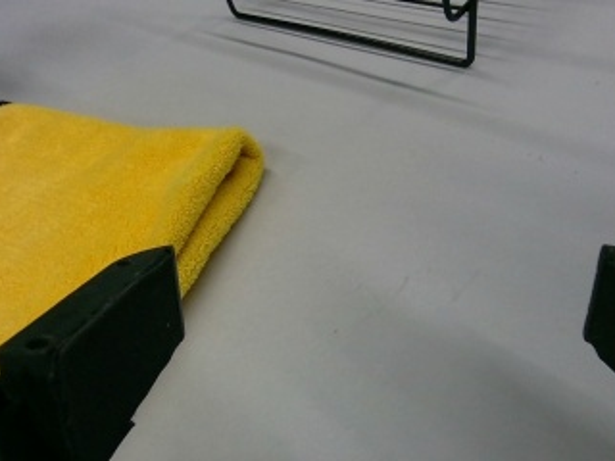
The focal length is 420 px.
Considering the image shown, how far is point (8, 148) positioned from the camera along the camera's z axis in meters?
0.258

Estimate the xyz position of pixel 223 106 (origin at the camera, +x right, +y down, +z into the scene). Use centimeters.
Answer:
(-5.0, -7.5, 25.8)

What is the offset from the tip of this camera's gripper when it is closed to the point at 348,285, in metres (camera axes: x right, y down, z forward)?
(-0.002, 0.012, 0.048)

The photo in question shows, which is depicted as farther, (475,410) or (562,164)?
(562,164)

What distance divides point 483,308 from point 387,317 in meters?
0.033

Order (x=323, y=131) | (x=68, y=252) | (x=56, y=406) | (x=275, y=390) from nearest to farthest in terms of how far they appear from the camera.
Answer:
1. (x=56, y=406)
2. (x=275, y=390)
3. (x=68, y=252)
4. (x=323, y=131)

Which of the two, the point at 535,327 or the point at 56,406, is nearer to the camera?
the point at 56,406

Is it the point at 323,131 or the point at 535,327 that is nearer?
the point at 535,327

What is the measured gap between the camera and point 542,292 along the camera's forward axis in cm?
13.6

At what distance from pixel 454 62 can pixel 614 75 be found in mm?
78

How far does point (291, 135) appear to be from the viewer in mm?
224

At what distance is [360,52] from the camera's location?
0.257m

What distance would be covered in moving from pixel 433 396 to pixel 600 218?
9.3 cm

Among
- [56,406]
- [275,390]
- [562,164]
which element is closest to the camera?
[56,406]

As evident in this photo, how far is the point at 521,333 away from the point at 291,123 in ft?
0.515

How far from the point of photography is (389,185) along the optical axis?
185mm

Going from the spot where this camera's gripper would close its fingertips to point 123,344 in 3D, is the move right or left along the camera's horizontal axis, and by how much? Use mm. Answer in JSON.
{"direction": "left", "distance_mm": 50}

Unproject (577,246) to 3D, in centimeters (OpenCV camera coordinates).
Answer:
(9.8, 0.6, 14.3)

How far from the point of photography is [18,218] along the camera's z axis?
0.713ft

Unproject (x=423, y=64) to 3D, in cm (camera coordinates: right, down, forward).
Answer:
(6.7, -9.5, 23.3)

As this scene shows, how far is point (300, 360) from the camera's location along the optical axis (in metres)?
0.146

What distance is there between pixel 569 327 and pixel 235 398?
11.3 centimetres

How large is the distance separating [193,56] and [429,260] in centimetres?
24.3

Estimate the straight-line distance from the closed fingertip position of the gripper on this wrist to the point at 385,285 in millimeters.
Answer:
47

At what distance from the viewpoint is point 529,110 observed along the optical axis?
0.190 meters

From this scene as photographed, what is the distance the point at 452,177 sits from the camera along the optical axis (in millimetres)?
178

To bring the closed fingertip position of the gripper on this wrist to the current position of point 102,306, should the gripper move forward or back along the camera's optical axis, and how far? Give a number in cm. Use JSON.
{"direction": "back", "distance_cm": 4.0}
